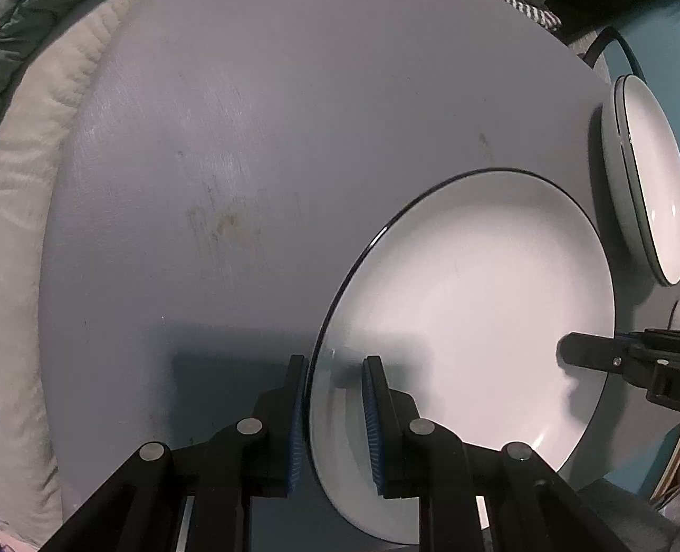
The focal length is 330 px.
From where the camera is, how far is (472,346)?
135 millimetres

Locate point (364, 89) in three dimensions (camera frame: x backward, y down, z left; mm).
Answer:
(-124, -81, -11)

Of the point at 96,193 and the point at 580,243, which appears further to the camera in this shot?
the point at 580,243

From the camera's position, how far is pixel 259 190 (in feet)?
0.378

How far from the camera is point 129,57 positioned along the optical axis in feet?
0.308

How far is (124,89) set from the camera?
0.312ft

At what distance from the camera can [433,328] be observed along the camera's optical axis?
0.129m

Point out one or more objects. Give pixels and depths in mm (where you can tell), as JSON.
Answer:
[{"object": "cream blanket", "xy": [18, 268]}, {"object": "round grey table", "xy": [255, 163], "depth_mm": 114}]

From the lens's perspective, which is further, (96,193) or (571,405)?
(571,405)

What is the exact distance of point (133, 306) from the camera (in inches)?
4.09

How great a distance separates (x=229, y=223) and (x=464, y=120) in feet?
0.391

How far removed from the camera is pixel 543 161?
153 millimetres

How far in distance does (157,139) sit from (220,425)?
0.381 ft

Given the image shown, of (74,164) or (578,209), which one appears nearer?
(74,164)

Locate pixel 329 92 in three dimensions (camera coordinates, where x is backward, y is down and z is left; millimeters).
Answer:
(-120, -77, 4)

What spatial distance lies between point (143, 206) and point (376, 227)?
91 mm

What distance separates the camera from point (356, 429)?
11.2cm

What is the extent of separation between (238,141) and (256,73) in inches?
1.28
